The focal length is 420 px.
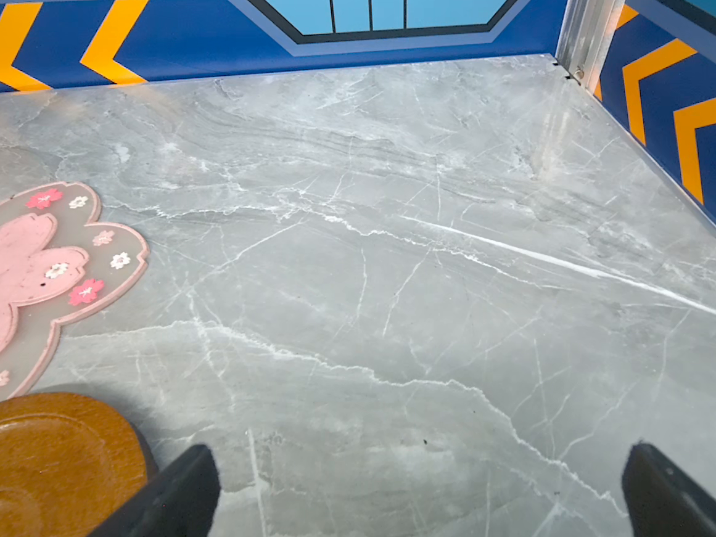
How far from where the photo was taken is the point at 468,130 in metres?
0.318

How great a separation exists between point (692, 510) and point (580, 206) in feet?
0.732

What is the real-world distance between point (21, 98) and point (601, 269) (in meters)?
0.466

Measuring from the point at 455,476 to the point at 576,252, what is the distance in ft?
0.463

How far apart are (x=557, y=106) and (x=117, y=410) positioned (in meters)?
0.358

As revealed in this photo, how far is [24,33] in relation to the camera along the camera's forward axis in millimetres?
393

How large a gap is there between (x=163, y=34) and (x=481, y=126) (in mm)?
304

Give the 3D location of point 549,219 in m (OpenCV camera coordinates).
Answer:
(0.124, -0.030, 0.252)

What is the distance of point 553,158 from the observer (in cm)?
28.9

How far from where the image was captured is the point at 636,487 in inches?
3.37

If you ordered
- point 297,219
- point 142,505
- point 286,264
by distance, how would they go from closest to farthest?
point 142,505
point 286,264
point 297,219

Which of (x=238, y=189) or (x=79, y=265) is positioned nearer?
(x=79, y=265)

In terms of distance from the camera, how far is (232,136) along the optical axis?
0.328m

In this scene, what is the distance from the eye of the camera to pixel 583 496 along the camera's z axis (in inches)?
6.28

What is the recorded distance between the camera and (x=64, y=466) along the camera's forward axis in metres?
0.184

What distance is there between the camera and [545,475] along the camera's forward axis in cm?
16.5

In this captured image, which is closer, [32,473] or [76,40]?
[32,473]

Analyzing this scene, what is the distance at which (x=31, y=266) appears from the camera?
259 mm

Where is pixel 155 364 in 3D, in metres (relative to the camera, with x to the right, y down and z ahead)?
(-0.092, 0.040, 0.215)

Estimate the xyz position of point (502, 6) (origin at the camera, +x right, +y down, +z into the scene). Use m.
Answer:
(0.152, -0.259, 0.398)

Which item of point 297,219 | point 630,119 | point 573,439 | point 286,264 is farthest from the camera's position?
point 630,119

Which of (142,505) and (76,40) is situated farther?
(76,40)

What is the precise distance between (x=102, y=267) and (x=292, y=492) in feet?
0.531
